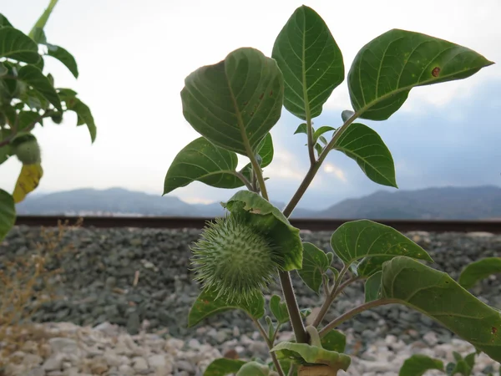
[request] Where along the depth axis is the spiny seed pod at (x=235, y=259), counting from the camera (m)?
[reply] 0.297 m
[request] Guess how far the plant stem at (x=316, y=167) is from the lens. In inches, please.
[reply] 11.9 in
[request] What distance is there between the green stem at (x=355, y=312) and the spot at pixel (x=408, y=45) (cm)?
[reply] 12.4 cm
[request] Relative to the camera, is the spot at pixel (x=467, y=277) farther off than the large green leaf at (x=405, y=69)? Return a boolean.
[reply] true
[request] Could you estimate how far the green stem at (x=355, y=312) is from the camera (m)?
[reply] 0.313 m
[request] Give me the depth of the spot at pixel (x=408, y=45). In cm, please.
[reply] 29.4 cm
